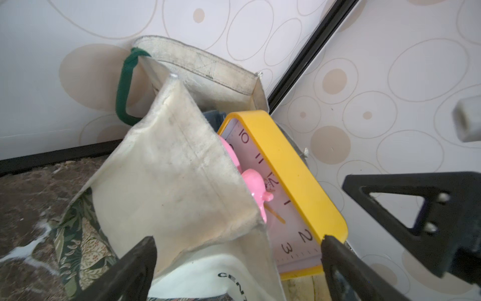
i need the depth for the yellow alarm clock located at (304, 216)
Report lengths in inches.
5.3
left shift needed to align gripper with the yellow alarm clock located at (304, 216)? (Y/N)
N
